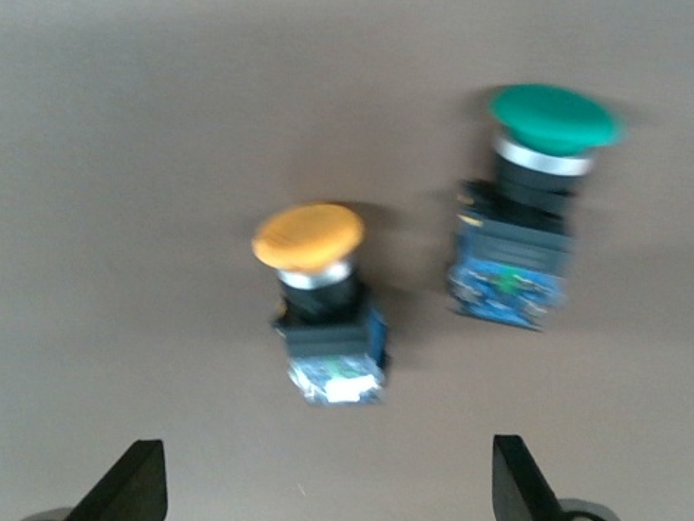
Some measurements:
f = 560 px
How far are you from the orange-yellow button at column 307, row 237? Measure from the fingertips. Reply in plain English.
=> The orange-yellow button at column 307, row 237 sits 7.0 cm from the gripper's fingertips.
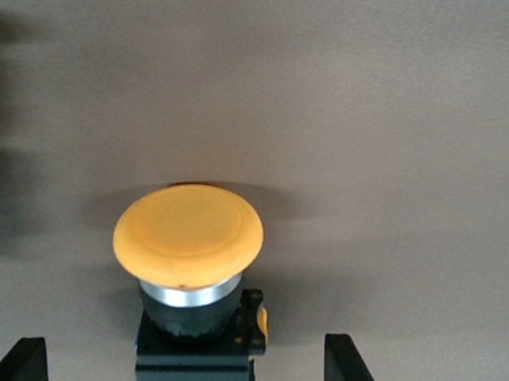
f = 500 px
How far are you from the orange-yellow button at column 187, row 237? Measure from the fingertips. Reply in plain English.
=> The orange-yellow button at column 187, row 237 sits 5.6 cm from the gripper's fingertips.
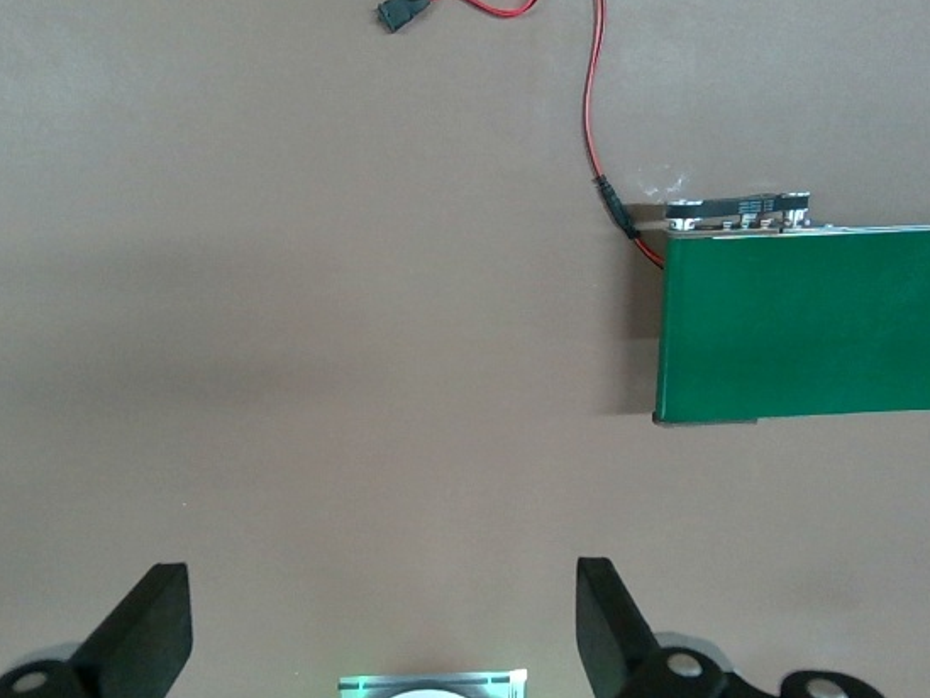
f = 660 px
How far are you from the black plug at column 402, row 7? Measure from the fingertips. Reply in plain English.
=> The black plug at column 402, row 7 sits 44.0 cm from the gripper's fingertips.
